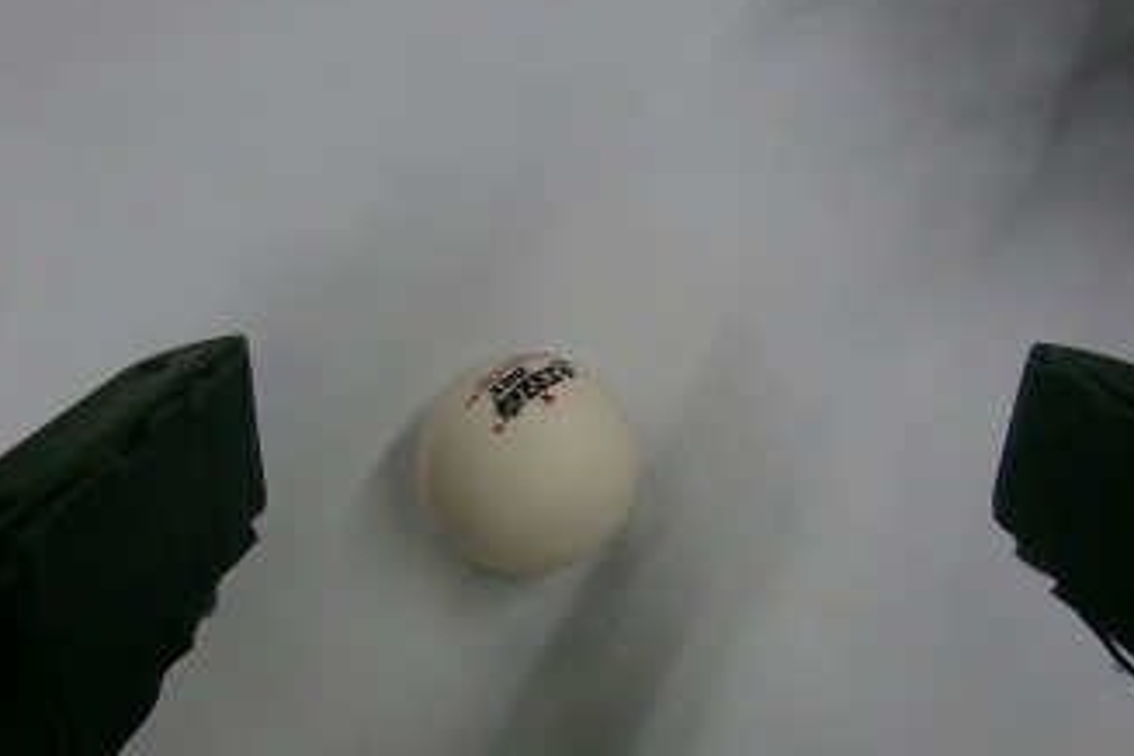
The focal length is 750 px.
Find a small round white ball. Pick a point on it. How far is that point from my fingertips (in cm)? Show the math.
Where the fingertips would meet: at (626, 383), depth ≈ 11.2 cm
Small round white ball: at (525, 462), depth ≈ 12.0 cm
Forward = object depth - fingertip depth = 12.0 - 11.2 = 0.8 cm
Right of the fingertips ≈ -1.5 cm
Down from the fingertips ≈ 1.3 cm
Distance = sqrt(forward^2 + right^2 + down^2) = sqrt(0.8^2 + (-1.5)^2 + 1.3^2) = 2.1 cm
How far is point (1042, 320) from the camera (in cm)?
18.8
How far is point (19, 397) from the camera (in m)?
0.15
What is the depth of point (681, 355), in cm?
17.3
